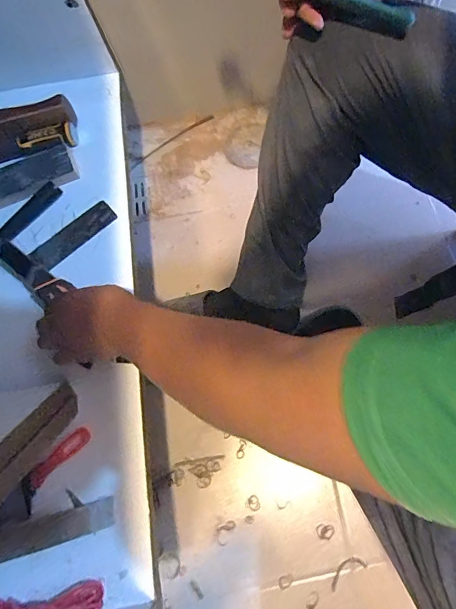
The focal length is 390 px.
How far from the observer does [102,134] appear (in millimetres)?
642

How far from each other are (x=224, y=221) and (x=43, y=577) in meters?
0.560

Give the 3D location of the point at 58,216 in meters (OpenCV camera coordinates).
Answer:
(-0.251, -0.137, 0.608)

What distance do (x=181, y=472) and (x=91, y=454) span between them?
0.606ft

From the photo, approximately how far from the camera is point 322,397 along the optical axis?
209mm

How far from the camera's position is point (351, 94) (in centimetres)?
45.9

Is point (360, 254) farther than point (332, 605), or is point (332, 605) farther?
point (360, 254)

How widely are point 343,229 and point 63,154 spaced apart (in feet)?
1.659

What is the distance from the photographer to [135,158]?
2.689 ft

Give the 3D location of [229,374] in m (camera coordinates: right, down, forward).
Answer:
(0.003, 0.043, 0.266)

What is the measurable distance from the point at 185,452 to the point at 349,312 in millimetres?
342

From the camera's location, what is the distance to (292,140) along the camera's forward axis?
1.683ft

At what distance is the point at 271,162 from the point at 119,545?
0.506m

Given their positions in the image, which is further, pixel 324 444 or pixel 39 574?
pixel 39 574

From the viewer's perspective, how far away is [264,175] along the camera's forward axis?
1.850 ft

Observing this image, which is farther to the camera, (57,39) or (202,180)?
(202,180)

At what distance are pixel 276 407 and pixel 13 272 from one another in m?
0.499

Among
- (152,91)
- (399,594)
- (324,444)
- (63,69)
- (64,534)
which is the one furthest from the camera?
(152,91)

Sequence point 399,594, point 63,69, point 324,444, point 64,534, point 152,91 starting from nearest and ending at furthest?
point 324,444, point 64,534, point 399,594, point 63,69, point 152,91

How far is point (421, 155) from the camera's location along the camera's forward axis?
0.475m

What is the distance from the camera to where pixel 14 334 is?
576 mm

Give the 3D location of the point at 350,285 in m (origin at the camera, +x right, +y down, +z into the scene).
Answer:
(0.234, -0.039, 0.725)

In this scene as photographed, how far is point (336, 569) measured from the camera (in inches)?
24.10
